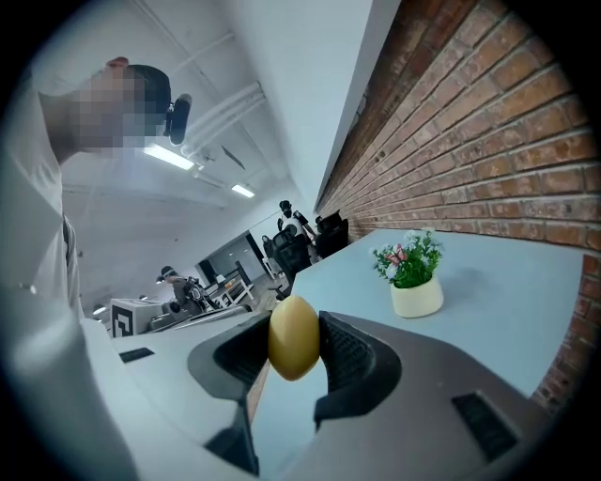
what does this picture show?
a gripper is holding a yellow, rounded object over a pale table with a small potted plant on it, next to a brick wall.
Give me the range from the camera to the flower pot at (415, 282). Measure in cm. Just the number.
24.7
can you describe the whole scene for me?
it's a fisheye view from a gripper with dark jaws pinching a yellow oval object above a light-coloured table. a cream pot with green leaves and small flowers sits on the table beside a red brick wall. on the left there's a person in a light top with a blurred-out face, and behind them is a room with ceiling lights and some dark equipment.
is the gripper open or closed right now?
it's partly closed, with its jaws gripping a yellow object.
i need the depth for the point at (219, 144)
Measure in cm. Just the number.
194.8
